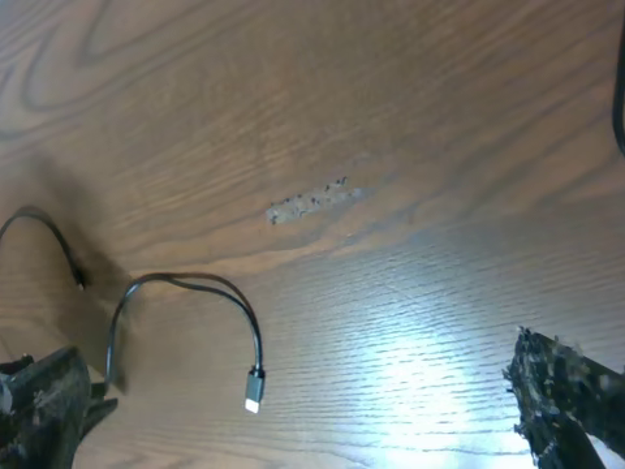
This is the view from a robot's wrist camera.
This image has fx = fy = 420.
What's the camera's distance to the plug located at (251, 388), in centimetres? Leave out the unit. 38.5
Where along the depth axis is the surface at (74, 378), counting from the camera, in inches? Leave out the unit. 3.4
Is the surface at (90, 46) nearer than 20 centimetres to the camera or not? no
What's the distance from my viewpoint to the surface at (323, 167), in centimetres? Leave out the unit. 31.3
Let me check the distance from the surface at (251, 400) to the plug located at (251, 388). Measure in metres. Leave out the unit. 0.013
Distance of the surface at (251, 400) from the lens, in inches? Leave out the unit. 15.3
